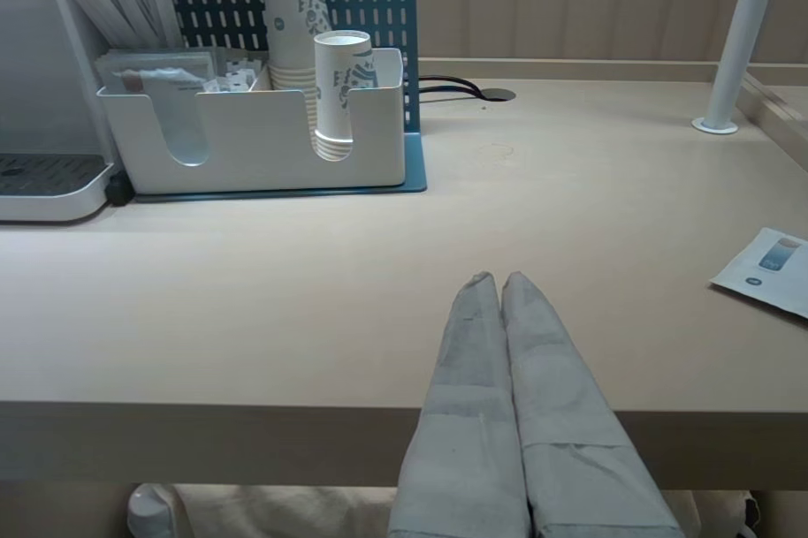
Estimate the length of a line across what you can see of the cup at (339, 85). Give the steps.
Actual size ≈ 5.8 cm
Edge pixels: (317, 86), (378, 85)
Size in pixels = sqrt((378 - 317)^2 + (86 - 85)^2) = 61 px
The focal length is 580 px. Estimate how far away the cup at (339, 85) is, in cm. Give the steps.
Depth = focal length * actual size / size in pixels = 580 * 5.8 / 61 = 55.1 cm
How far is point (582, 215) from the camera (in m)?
0.571
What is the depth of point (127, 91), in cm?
53.6
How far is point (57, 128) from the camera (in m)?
0.590
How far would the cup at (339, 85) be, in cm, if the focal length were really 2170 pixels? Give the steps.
Depth = focal length * actual size / size in pixels = 2170 * 5.8 / 61 = 206.3 cm
